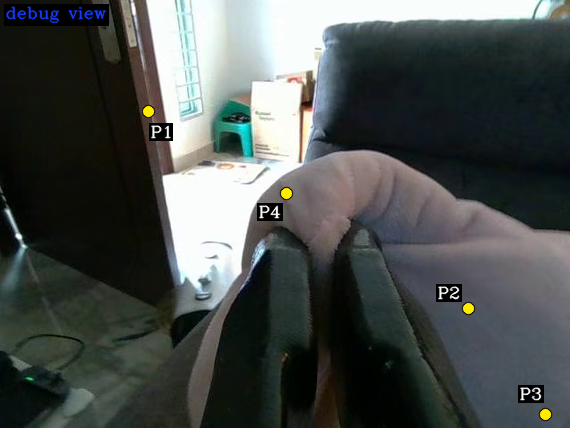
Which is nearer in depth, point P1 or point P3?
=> point P3
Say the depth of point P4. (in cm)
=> 9.2 cm
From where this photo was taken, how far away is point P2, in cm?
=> 9.0 cm
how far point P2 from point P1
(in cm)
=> 95.1 cm
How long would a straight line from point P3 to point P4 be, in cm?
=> 7.4 cm
